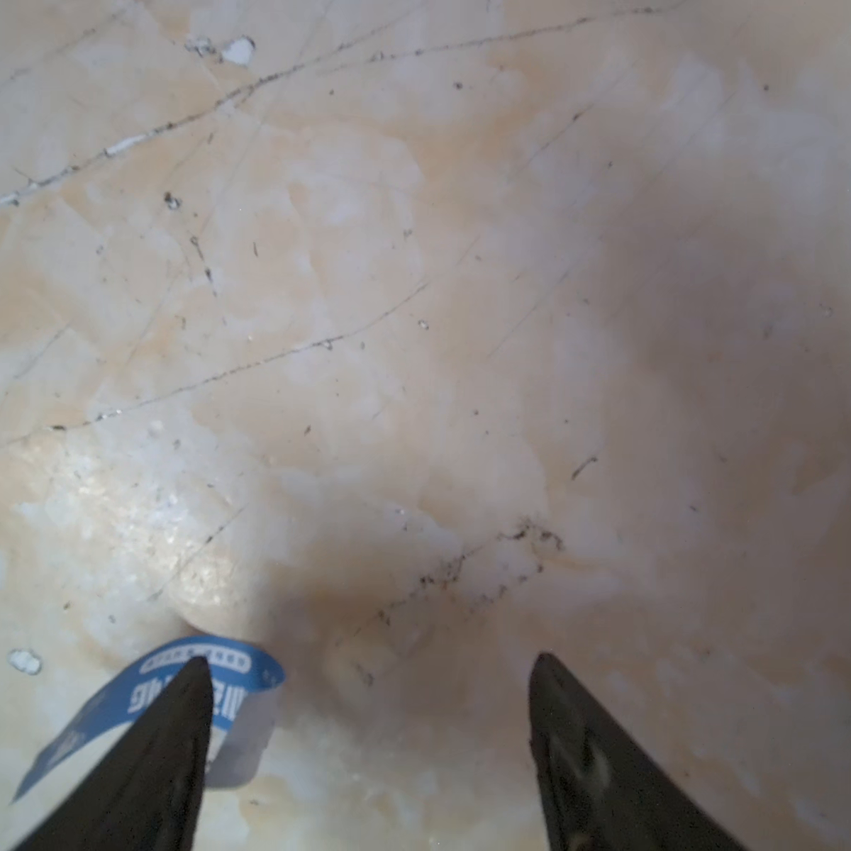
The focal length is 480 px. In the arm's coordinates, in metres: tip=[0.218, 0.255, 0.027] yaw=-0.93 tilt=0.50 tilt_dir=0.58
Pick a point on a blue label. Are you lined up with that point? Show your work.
Blue label: pixel (245, 671)
Going straight down, the gripper lands at: (365, 645)
Gap right in the image: about -0.028 m
Gap up in the image: about -0.004 m
Image right, in the arm's axes = (cos(yaw), sin(yaw)) = (cos(-0.93), sin(-0.93)) = (0.598, -0.802)
Image up, in the arm's axes = (-sin(yaw), cos(yaw)) = (0.802, 0.598)
Move = gap right * image right + gap up * image up = -0.028 * (0.598, -0.802) + (-0.004) * (0.802, 0.598) = (-0.020, 0.020) m
New position = tip + move = (0.218, 0.255) + (-0.020, 0.020) = (0.198, 0.275) m
Length of the move = sqrt((-0.020)^2 + 0.020^2) = 0.028 m
Lined up (within 0.02 m)? 0.028 >= 0.02, so no
